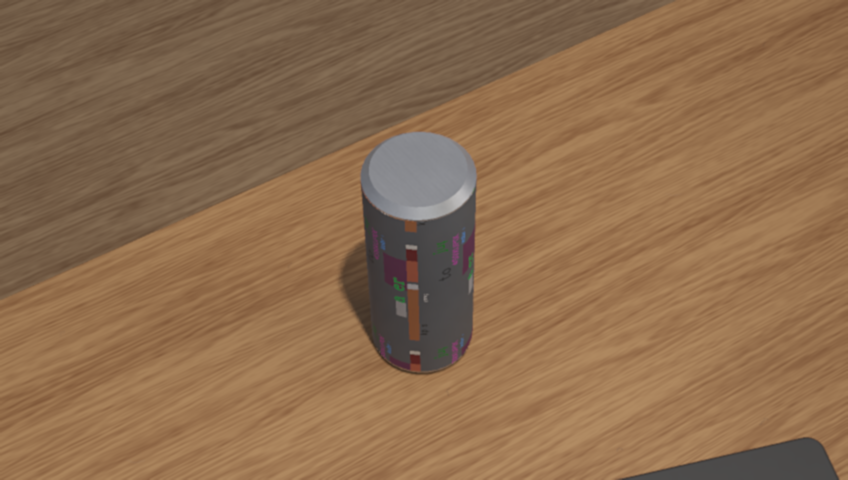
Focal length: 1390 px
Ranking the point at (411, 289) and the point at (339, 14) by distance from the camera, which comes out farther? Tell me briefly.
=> The point at (339, 14) is further.
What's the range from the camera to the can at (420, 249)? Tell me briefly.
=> I'd estimate 636 mm.
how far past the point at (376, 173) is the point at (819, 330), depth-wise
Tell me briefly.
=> 105 mm farther.
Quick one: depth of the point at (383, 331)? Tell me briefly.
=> Maybe 703 mm.
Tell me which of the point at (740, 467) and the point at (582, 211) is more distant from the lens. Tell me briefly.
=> The point at (582, 211).
